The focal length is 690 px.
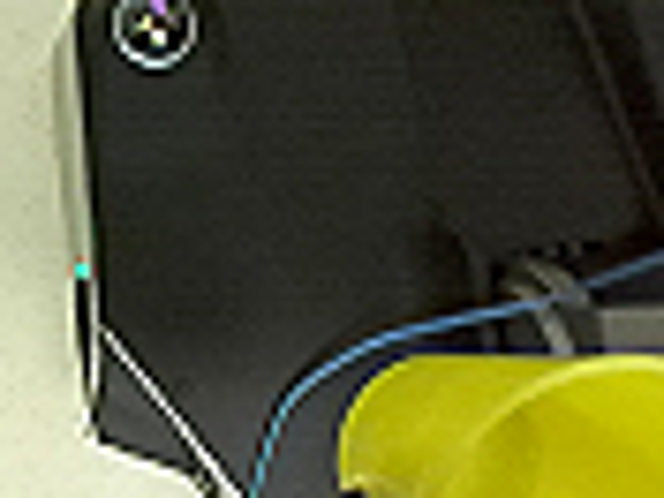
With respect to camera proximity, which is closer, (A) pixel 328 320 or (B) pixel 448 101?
(A) pixel 328 320

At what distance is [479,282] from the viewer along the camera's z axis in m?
0.408

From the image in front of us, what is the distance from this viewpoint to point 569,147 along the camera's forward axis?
1.770ft

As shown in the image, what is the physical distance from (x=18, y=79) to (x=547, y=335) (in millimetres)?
589

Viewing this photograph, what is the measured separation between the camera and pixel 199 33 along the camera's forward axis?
0.446 m

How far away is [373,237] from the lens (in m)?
0.446

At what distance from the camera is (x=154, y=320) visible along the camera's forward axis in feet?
1.329

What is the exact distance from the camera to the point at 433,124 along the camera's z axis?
20.25 inches

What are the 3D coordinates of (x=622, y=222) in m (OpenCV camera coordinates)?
(0.212, -0.020, 0.531)

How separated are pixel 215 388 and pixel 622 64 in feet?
1.309

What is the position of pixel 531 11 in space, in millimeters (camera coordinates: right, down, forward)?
(160, -193, 570)

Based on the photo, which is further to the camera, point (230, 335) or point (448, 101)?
point (448, 101)

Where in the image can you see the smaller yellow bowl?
(584, 456)

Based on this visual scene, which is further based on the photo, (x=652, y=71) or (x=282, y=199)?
(x=652, y=71)

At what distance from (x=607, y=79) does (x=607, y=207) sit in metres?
0.109

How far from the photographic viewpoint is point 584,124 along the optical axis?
1.800 feet

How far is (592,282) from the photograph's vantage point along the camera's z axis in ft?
1.261

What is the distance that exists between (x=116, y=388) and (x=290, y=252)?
0.440ft
